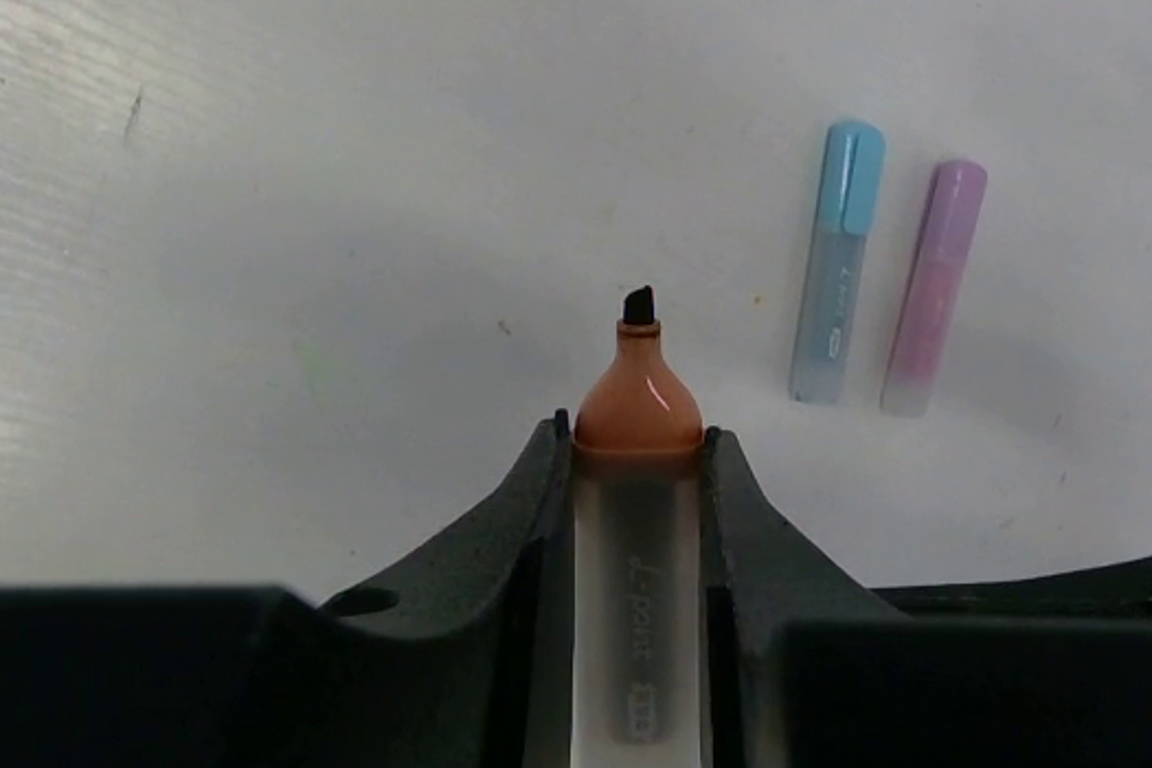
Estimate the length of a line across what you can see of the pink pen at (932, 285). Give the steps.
True span ≈ 11.8 cm
Opposite edges: (899, 413), (965, 160)
Apparent span = √((965 − 899)² + (413 − 160)²) = 261 px
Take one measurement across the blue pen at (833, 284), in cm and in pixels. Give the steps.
True span ≈ 11.8 cm
Opposite edges: (815, 403), (859, 124)
Apparent span = √((859 − 815)² + (403 − 124)²) = 282 px
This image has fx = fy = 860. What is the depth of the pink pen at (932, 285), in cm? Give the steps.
Depth = focal length × true span ÷ apparent span = 860 × 11.8 ÷ 261 = 38.9 cm
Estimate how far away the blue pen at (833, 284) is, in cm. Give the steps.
Depth = focal length × true span ÷ apparent span = 860 × 11.8 ÷ 282 = 36.0 cm
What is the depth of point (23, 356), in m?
0.238
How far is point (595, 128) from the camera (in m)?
0.307
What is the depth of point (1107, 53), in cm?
43.2
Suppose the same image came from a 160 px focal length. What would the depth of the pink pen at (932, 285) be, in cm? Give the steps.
Depth = focal length × true span ÷ apparent span = 160 × 11.8 ÷ 261 = 7.2 cm
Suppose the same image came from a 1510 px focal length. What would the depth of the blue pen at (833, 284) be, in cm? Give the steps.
Depth = focal length × true span ÷ apparent span = 1510 × 11.8 ÷ 282 = 63.2 cm
